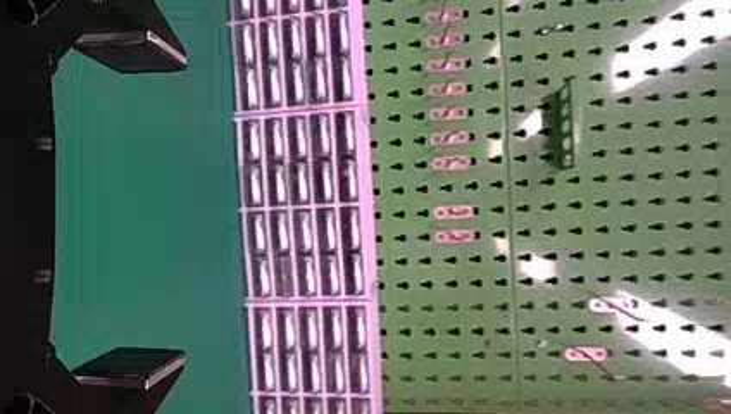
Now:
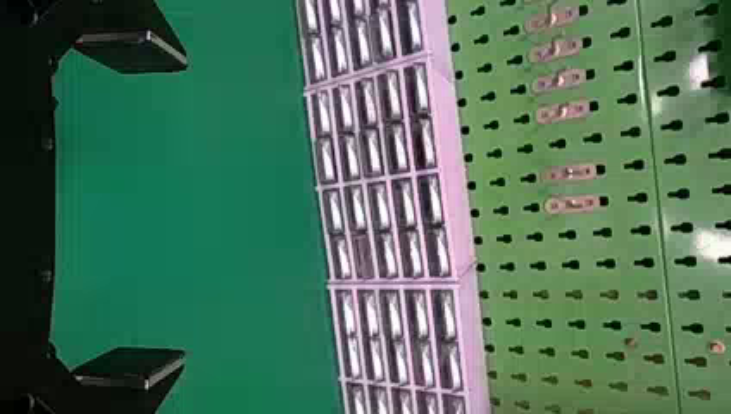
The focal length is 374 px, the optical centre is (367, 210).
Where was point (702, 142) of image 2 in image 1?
[539, 197]
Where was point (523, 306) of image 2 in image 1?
[413, 318]
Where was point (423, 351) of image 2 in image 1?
[336, 360]
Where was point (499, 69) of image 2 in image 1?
[405, 121]
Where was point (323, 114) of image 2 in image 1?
[253, 141]
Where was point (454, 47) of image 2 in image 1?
[370, 96]
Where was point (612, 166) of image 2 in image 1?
[484, 209]
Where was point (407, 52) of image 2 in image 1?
[338, 100]
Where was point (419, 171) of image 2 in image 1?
[342, 203]
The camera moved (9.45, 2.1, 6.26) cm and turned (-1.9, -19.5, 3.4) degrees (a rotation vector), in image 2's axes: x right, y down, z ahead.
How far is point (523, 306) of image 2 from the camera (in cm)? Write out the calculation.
Match in image 1: (413, 318)
Lens distortion: small
Without the rotation = (413, 318) rotated by (1.9, 19.5, -3.4) degrees = (559, 309)
Parallax in x = 559 - 523 = 36 px
Pixels from centre = 559 - 367 = 192 px
Depth = (focal length · move right - pixels from centre · move ahead) / parallax = (374 · 9.45 - 192 · 6.26) / 36 = (3534.3 - 1201.92) / 36 = 2332.38 / 36 = 64.8 cm
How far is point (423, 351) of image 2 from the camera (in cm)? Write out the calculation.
Match in image 1: (336, 360)
Lens distortion: small
Without the rotation = (336, 360) rotated by (1.9, 19.5, -3.4) degrees = (474, 348)
Parallax in x = 474 - 423 = 51 px
Pixels from centre = 474 - 367 = 107 px
Depth = (focal length · move right - pixels from centre · move ahead) / parallax = (374 · 9.45 - 107 · 6.26) / 51 = (3534.3 - 669.82) / 51 = 2864.48 / 51 = 56.2 cm
